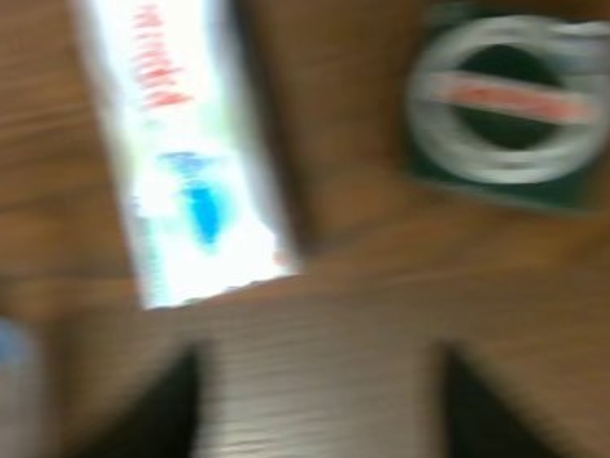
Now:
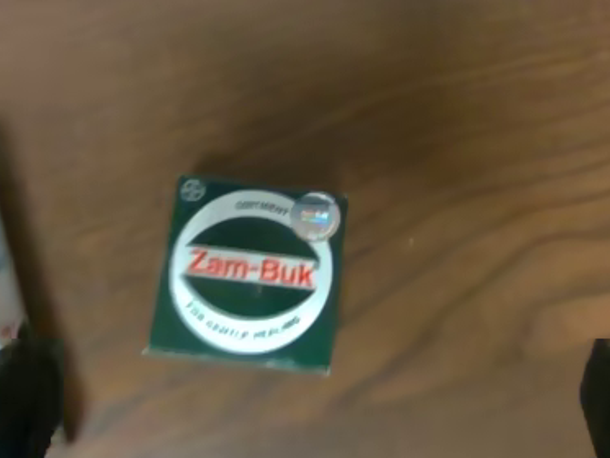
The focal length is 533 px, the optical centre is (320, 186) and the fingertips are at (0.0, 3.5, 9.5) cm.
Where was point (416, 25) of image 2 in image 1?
out of view
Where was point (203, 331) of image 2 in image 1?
[458, 158]
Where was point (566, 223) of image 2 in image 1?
out of view
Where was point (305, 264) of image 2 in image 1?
[573, 97]
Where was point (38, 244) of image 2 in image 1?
[282, 70]
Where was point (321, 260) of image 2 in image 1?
[591, 96]
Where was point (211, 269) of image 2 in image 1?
[466, 96]
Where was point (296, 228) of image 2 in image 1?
[562, 59]
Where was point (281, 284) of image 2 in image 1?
[545, 117]
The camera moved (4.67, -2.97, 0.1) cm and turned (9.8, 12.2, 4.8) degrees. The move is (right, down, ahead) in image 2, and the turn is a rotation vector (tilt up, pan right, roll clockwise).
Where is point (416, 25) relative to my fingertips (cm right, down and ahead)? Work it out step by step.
In image 1: out of view, so can't triangulate
Depth ≈ 23.8 cm
Right of the camera = (x - centre x) · depth / focal length = (416 - 320) · 23.8 / 533 = 4.3 cm
Down from the camera = (y - centre y) · depth / focal length = (25 - 186) · 23.8 / 533 = -7.2 cm
From the fingertips = (right, down, depth) - fingertips = (4.3, -7.2, 23.8) - (0.0, 3.5, 9.5) = (4.3, -10.7, 14.3) cm
Between the fingers? no
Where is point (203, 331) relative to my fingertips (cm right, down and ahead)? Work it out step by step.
In image 1: (458, 158)
Lens distortion: small
Without the rotation = (458, 158) rotated by (-9.8, -12.2, -4.8) degrees = (343, 243)
Parallax in x = 343 - 203 = 140 px
Pixels from centre = 343 - 320 = 23 px
Depth = (focal length · move right - pixels from centre · move ahead) / parallax = (533 · 4.67 - 23 · 0.1) / 140 = (2489.11 - 2.3) / 140 = 2486.81 / 140 = 17.8 cm
Right of the camera = (x - centre x) · depth / focal length = (203 - 320) · 17.8 / 533 = -3.9 cm
Down from the camera = (y - centre y) · depth / focal length = (331 - 186) · 17.8 / 533 = 4.8 cm
From the fingertips = (right, down, depth) - fingertips = (-3.9, 4.8, 17.8) - (0.0, 3.5, 9.5) = (-3.9, 1.3, 8.3) cm
Between the fingers? no
